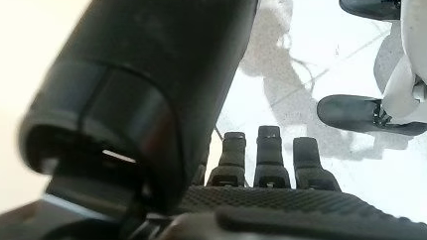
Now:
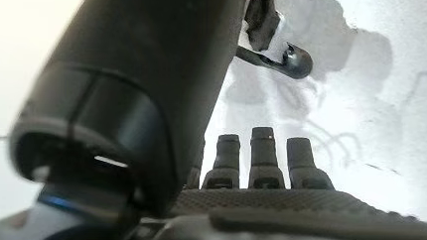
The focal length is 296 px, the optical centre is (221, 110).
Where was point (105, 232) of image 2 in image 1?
on the gripper
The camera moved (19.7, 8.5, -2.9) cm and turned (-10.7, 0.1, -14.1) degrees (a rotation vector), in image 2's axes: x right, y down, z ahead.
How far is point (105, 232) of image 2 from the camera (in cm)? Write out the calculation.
Same point in image 1: it moves with the camera, so can't triangulate
Depth by eye ≈ 5.1 cm
